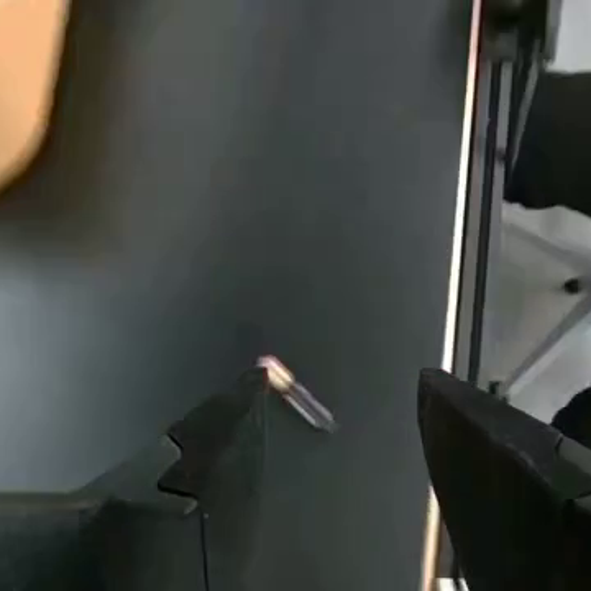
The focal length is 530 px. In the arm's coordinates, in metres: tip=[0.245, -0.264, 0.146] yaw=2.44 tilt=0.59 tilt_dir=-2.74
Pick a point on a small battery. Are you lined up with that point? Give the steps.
Small battery: pixel (296, 391)
Spot straight below the gripper: (222, 394)
Error right in the image ≈ 0.036 m
Error up in the image ≈ 0.002 m
Image right, in the arm's axes = (cos(yaw), sin(yaw)) = (cos(2.44), sin(2.44)) = (-0.764, 0.645)
Image up, in the arm's axes = (-sin(yaw), cos(yaw)) = (-0.645, -0.764)
Move = error right × image right + error up × image up = 0.036 × (-0.764, 0.645) + 0.002 × (-0.645, -0.764) = (-0.029, 0.022) m
Target = tip + move = (0.245, -0.264) + (-0.029, 0.022) = (0.216, -0.242) m
Length of the move = √((-0.029)² + 0.022²) = 0.036 m
Lined up (within 0.02 m)? 0.036 ≥ 0.02, so no
